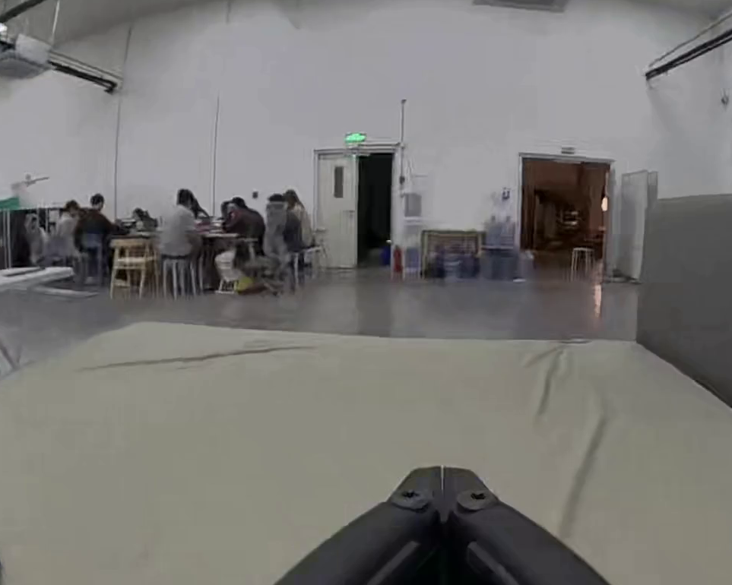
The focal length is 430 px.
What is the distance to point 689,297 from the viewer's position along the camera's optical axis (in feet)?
3.054

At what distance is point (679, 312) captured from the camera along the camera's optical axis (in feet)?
3.246

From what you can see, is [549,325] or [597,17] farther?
[597,17]

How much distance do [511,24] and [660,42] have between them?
9.496 ft

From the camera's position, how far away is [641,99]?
19.874 feet

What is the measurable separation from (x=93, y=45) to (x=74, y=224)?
18.114 ft

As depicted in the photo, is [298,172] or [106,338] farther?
[298,172]

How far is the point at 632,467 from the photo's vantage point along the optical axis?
0.593 meters

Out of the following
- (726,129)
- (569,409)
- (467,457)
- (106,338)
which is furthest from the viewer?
(726,129)

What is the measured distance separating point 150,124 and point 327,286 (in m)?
5.317

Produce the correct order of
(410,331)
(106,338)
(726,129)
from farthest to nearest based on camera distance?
1. (726,129)
2. (410,331)
3. (106,338)

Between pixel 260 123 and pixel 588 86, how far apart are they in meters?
5.837

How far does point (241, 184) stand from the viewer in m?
7.503

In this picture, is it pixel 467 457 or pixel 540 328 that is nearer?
pixel 467 457

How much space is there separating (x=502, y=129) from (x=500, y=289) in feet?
9.589

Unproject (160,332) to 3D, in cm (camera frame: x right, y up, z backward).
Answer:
(-77.0, -14.8, -151.2)

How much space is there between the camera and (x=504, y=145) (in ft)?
21.879

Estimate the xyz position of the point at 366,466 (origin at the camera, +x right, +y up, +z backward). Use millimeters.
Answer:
(-7, -290, -687)

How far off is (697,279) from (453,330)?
2.712 meters

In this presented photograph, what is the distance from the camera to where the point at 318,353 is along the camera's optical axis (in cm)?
131.2

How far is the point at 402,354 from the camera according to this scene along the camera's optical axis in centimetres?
129.3

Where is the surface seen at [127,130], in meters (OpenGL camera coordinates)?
(-5.003, 3.213, -7.708)

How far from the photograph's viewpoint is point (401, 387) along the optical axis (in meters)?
1.031
